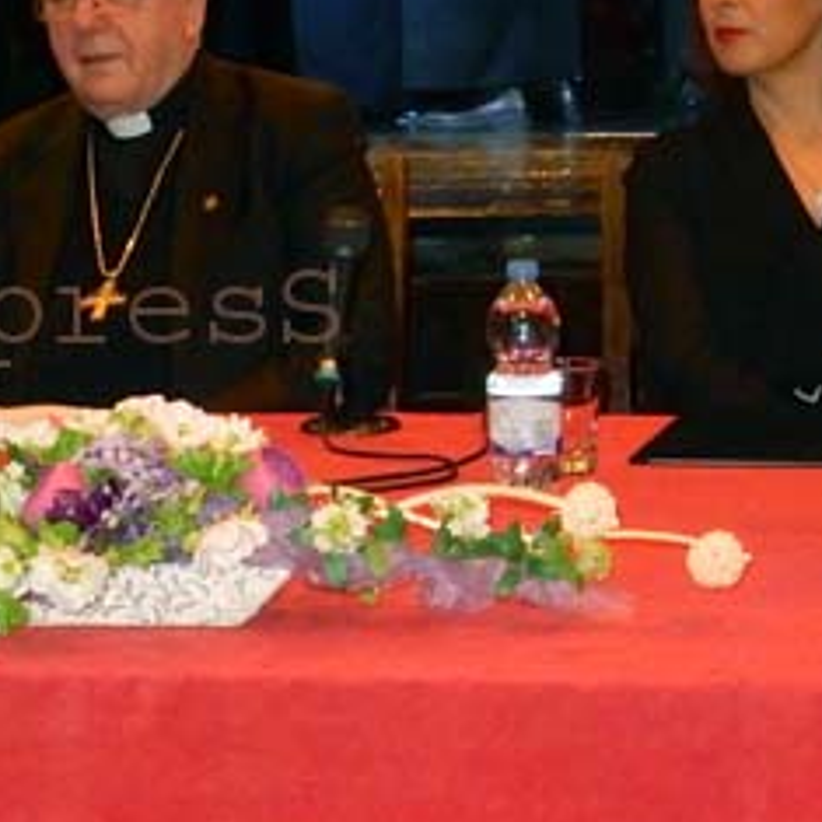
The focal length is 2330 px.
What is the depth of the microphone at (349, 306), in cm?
246.7
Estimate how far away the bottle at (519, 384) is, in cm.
204.0
